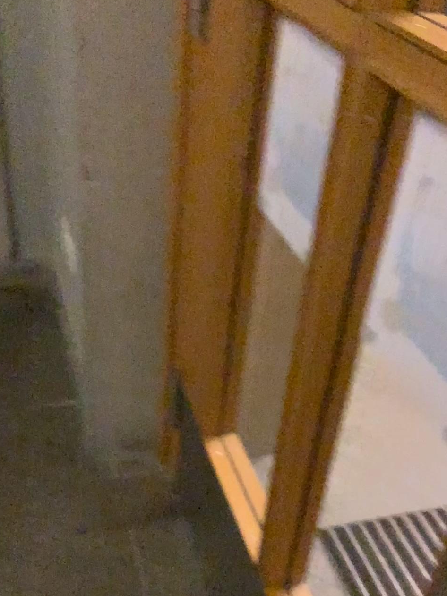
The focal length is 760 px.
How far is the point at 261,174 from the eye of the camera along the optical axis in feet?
3.94

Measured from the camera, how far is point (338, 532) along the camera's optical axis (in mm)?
1752

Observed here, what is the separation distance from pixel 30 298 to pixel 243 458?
48.1 inches

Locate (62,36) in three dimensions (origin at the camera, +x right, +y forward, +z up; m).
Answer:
(-0.43, 2.04, 0.69)

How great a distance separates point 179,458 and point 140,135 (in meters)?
0.71

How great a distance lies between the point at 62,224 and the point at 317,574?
1.16 metres

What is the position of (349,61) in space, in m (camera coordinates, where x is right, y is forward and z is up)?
(0.13, 0.80, 0.25)

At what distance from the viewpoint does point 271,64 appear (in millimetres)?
1111

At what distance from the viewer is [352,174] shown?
846 mm

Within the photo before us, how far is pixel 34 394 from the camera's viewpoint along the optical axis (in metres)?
2.09

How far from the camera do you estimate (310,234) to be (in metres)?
0.98

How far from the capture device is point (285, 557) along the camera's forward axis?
1194 millimetres

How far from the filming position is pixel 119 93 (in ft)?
4.63

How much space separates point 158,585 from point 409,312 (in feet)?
3.44

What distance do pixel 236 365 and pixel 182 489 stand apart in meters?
0.39

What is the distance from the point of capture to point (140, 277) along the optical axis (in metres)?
1.66

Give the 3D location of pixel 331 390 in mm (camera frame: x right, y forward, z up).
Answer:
(147, 1033, -127)
